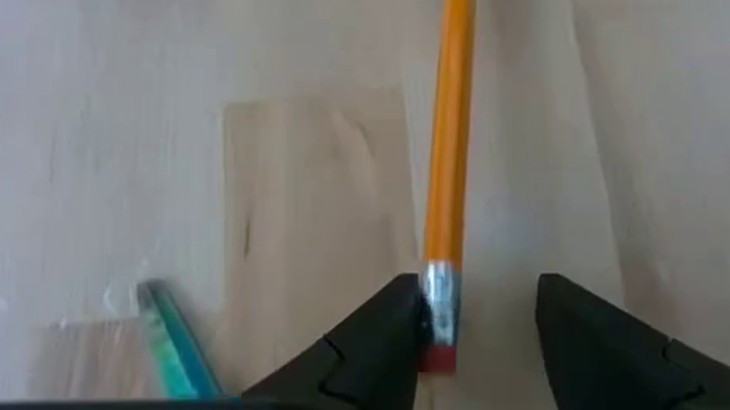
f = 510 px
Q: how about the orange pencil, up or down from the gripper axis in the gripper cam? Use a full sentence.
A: Seen from the hand camera, aiming at the orange pencil calls for a shift up.
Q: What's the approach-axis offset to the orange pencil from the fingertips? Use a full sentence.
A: Along the gripper's pointing direction, the orange pencil lies ahead of the fingertips by 0.2 inches.
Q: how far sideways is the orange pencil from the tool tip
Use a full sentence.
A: To be in line with the orange pencil, the fingertips should slide 0.3 inches left.
